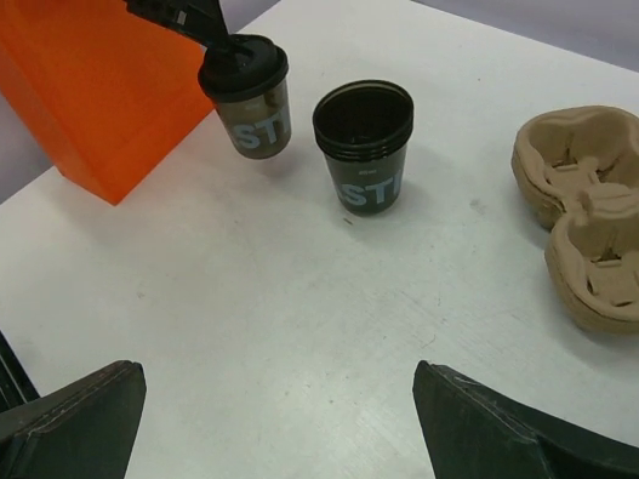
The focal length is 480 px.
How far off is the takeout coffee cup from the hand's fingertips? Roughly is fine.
Around 36 cm.

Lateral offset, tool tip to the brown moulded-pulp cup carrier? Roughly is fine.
25 cm to the right.

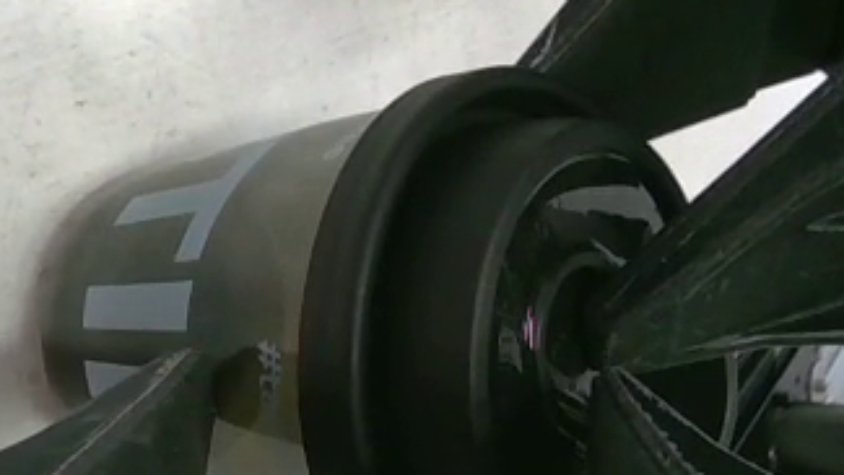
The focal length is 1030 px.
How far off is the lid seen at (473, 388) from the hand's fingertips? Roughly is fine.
Around 2 cm.

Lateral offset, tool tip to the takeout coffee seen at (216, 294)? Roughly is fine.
3 cm to the left.

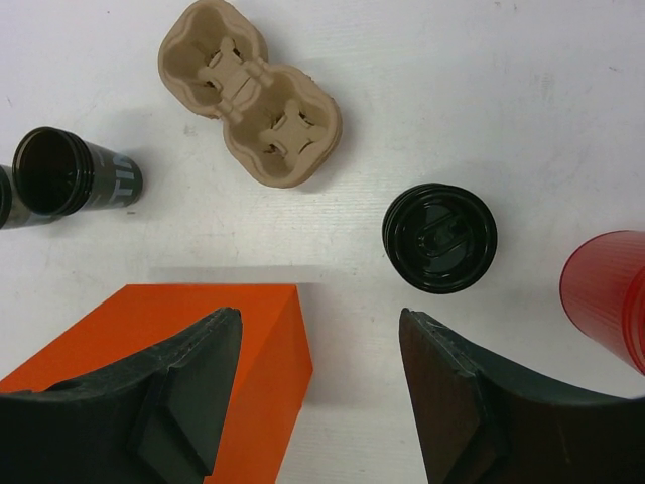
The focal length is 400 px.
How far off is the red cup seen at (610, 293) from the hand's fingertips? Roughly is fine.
Around 23 cm.

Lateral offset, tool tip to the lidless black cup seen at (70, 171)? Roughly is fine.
26 cm to the left.

